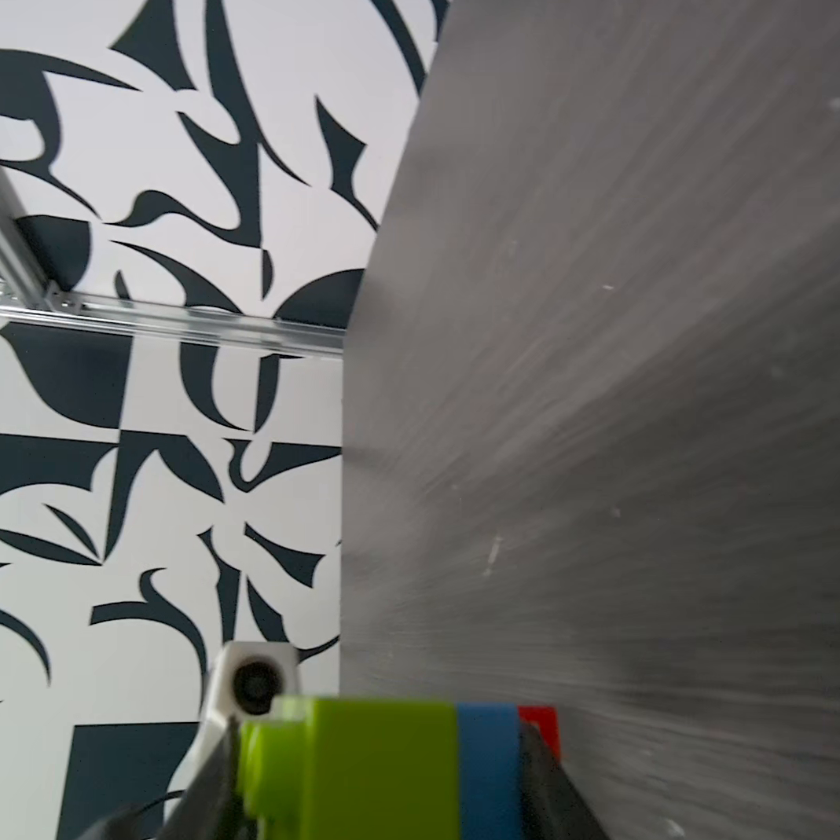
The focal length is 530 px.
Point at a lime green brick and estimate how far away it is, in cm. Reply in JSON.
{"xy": [349, 765], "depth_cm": 6.7}
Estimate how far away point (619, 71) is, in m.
0.163
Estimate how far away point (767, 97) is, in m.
0.111
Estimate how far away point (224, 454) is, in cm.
72.6
